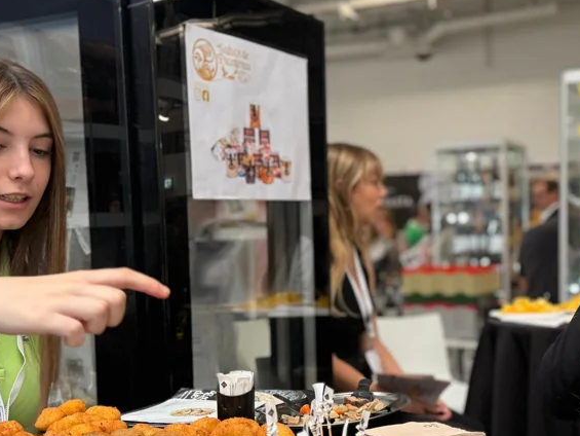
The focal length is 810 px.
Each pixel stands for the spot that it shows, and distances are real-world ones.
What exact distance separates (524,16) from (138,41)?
955 centimetres

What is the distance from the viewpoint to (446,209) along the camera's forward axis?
10297 mm

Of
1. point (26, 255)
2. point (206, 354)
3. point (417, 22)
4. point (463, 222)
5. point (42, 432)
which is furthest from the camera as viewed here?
point (417, 22)

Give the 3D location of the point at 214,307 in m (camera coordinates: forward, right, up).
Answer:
(2.53, -0.23, -0.28)

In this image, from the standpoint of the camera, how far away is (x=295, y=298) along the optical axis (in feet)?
9.46

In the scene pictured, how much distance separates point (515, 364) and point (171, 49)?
221 centimetres

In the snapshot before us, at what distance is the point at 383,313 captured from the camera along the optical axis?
9.66 m

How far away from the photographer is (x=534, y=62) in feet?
38.2

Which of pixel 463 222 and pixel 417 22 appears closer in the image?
pixel 463 222

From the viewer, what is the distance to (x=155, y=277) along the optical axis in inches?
85.5

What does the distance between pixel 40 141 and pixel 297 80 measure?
113 centimetres

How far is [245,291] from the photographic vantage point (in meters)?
2.72

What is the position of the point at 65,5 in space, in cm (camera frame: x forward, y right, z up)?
(222, -59, 56)

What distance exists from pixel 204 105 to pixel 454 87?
1061 centimetres

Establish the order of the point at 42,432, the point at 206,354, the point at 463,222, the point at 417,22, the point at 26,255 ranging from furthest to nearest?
the point at 417,22 → the point at 463,222 → the point at 206,354 → the point at 26,255 → the point at 42,432

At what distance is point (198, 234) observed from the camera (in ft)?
7.71

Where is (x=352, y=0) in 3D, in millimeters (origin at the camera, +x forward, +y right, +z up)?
(10233, 799, 2730)

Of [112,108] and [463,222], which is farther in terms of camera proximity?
[463,222]

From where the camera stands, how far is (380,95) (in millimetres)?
13147

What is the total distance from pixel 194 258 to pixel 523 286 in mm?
6837

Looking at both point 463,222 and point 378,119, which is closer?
point 463,222

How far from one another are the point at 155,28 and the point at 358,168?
5.45 ft

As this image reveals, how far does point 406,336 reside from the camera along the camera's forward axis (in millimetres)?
4930
